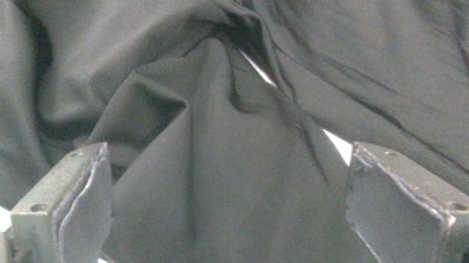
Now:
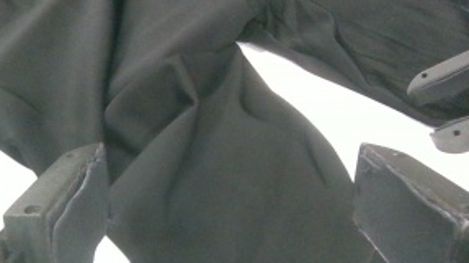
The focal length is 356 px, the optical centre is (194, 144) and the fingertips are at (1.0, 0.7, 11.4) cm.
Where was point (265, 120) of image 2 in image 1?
[259, 120]
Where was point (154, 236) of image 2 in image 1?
[150, 240]
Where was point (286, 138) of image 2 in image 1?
[285, 134]
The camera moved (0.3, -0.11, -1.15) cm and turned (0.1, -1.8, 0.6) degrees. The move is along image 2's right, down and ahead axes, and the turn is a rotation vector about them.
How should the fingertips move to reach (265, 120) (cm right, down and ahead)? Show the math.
In image 1: (259, 120)
Lens distortion: small
With the camera's turn undone = (259, 120) rotated by (-0.1, 1.8, -0.6) degrees = (270, 120)
Parallax in x = 270 - 265 = 5 px, too small to triangulate
Depth ~ 18.5 cm
Right of the camera = (x - centre x) * depth / focal length = (265 - 194) * 18.5 / 356 = 3.7 cm
Down from the camera = (y - centre y) * depth / focal length = (120 - 144) * 18.5 / 356 = -1.2 cm
From the fingertips = (right, down, depth) - fingertips = (3.7, -1.2, 18.5) - (1.0, 0.7, 11.4) = (2.7, -1.9, 7.1) cm
Is that point where the fingertips would close? no
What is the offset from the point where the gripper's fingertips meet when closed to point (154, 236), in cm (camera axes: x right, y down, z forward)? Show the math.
In image 1: (150, 240)
Lens distortion: small
With the camera's turn undone = (150, 240) rotated by (-0.1, 1.8, -0.6) degrees = (162, 241)
Parallax in x = 162 - 154 = 8 px, too small to triangulate
Depth ~ 13.9 cm
Right of the camera = (x - centre x) * depth / focal length = (154 - 194) * 13.9 / 356 = -1.6 cm
Down from the camera = (y - centre y) * depth / focal length = (236 - 144) * 13.9 / 356 = 3.6 cm
From the fingertips = (right, down, depth) - fingertips = (-1.6, 3.6, 13.9) - (1.0, 0.7, 11.4) = (-2.6, 2.9, 2.5) cm
Is that point where the fingertips would close? no
